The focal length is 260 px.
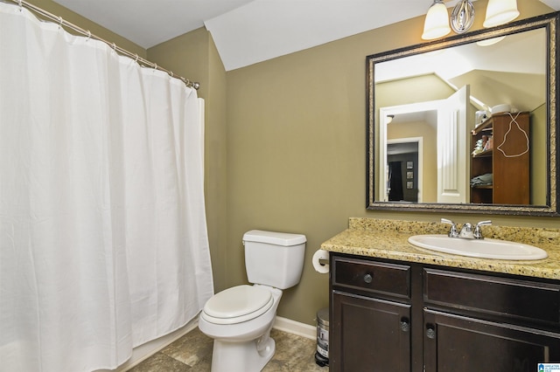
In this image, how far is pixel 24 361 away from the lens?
3.81ft

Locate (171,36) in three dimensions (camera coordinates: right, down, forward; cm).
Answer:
(-89, -124, 217)

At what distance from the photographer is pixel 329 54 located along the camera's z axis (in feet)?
5.98

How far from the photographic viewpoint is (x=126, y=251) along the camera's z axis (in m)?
1.55

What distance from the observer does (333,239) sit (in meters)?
1.38

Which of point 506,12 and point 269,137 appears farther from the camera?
point 269,137

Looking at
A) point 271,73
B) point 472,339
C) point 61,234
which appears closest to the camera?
point 472,339

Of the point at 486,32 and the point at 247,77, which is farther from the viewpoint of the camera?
the point at 247,77

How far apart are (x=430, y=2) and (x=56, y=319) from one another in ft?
8.40

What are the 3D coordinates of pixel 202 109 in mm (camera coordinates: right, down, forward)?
(-609, -602, 2064)

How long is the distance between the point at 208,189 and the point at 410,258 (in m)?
1.50

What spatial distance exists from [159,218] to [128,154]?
454 millimetres

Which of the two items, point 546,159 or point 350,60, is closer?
point 546,159

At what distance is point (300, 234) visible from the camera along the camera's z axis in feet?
6.37

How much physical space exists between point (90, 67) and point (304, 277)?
1.84 metres

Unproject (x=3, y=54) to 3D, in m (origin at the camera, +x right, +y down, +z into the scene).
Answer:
(-1.18, -0.56, 1.12)

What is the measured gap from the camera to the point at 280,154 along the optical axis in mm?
2021

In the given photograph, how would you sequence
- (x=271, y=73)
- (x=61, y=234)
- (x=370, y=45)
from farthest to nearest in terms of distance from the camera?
(x=271, y=73)
(x=370, y=45)
(x=61, y=234)

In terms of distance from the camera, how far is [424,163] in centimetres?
155

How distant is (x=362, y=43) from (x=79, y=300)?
2201 millimetres

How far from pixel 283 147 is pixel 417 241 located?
1.11 meters

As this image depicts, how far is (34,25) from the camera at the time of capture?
1.19 metres

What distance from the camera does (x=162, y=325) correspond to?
1729mm
